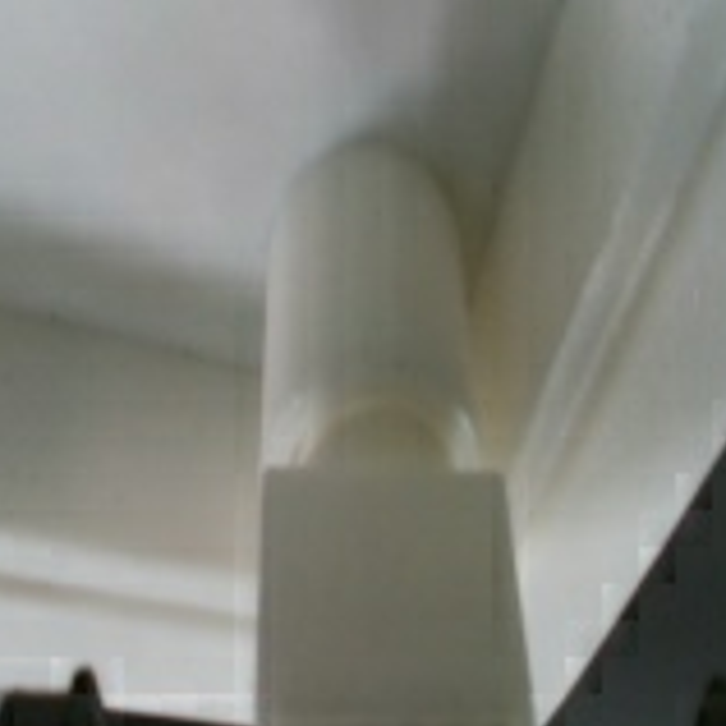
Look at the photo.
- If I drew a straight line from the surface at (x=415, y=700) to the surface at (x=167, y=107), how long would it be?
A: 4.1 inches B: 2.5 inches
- B: 2.5 inches
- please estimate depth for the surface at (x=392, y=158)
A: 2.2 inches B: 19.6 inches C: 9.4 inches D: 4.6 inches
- D: 4.6 inches
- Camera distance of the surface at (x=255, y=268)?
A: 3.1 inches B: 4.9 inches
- B: 4.9 inches
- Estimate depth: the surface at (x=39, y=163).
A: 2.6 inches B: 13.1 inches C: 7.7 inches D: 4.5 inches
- D: 4.5 inches
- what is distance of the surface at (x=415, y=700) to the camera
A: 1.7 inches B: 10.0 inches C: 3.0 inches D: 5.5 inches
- C: 3.0 inches
